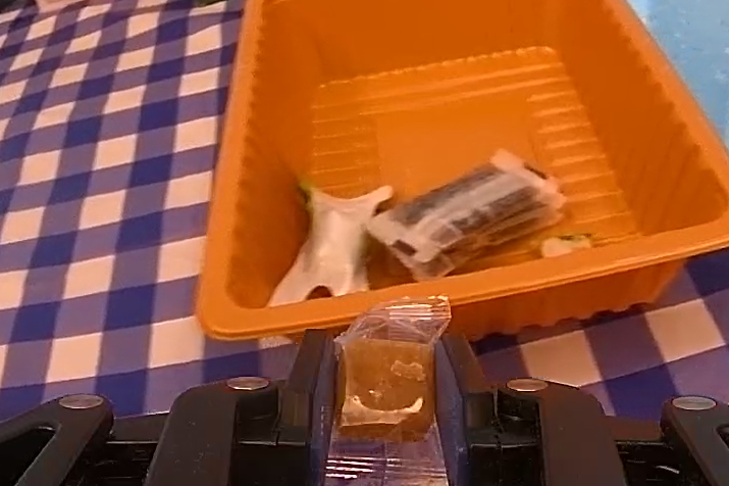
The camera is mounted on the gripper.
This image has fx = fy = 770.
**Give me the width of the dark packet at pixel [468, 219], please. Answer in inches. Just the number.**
1.5

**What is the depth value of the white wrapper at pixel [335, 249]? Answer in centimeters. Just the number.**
33.4

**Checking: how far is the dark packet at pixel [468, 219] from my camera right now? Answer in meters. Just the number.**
0.336

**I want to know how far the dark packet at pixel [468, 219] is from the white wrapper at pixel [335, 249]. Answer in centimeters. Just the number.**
6.0

